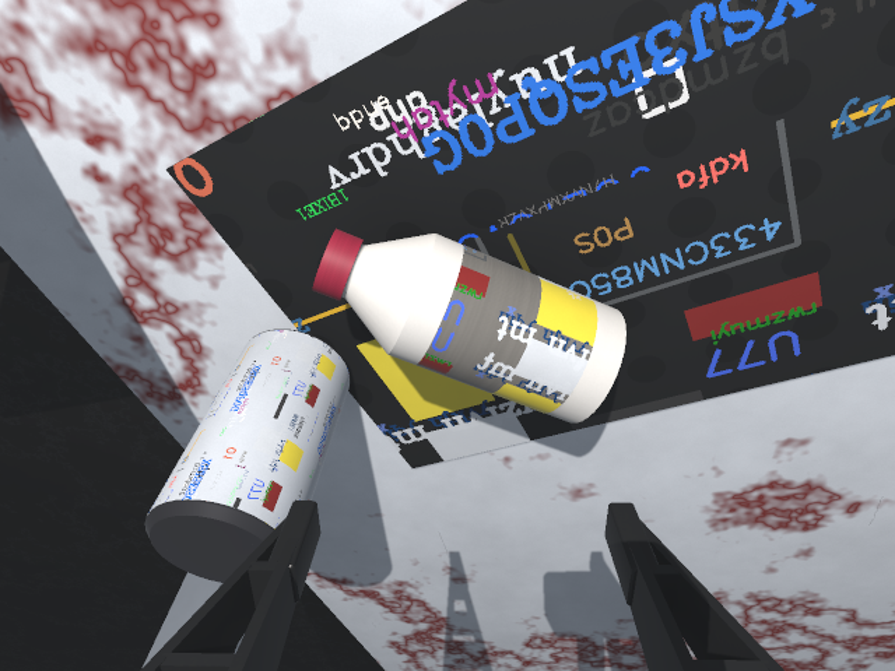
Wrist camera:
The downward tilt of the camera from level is 50 deg.
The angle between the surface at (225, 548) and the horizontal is 0 deg.
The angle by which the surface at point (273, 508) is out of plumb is 0 deg.
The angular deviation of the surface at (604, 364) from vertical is 48 deg.
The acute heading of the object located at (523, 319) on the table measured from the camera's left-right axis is 23 deg.
